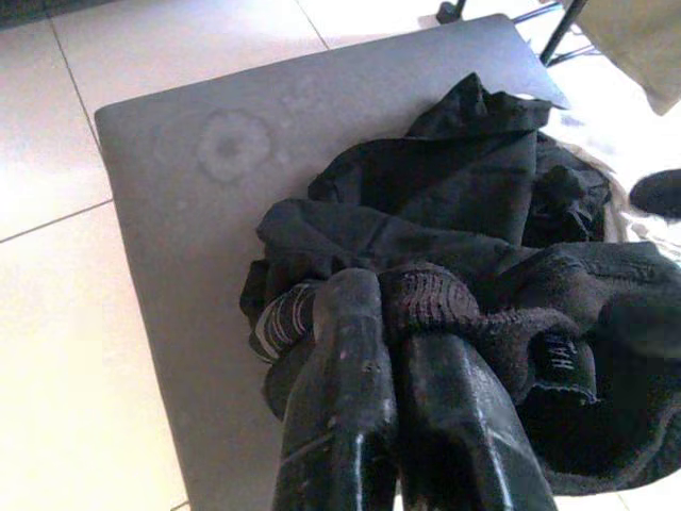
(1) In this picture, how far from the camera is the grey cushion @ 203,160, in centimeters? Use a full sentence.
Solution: From where the picture was taken, the grey cushion @ 203,160 is about 46.2 cm away.
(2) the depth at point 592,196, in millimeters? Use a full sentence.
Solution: Point 592,196 is at a depth of 371 mm.
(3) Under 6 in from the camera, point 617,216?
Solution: no
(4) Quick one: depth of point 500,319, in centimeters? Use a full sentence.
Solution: The distance between the lens and point 500,319 is 7.6 cm.
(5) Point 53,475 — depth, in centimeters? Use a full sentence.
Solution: The depth of point 53,475 is 69.2 cm.
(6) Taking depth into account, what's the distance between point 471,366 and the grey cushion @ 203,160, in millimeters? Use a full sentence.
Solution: Taking depth into account, point 471,366 and the grey cushion @ 203,160 are 448 mm apart.
